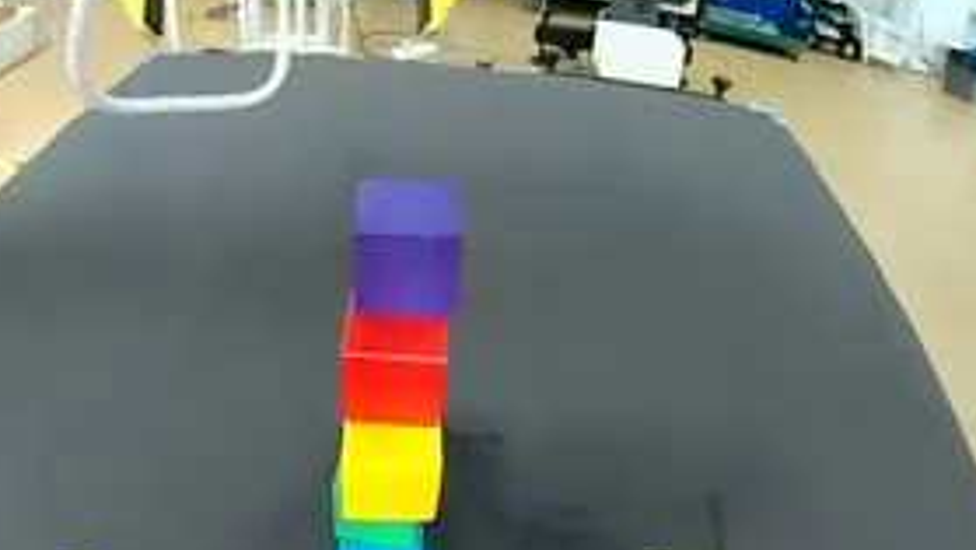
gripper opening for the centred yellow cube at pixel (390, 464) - 3.2 cm
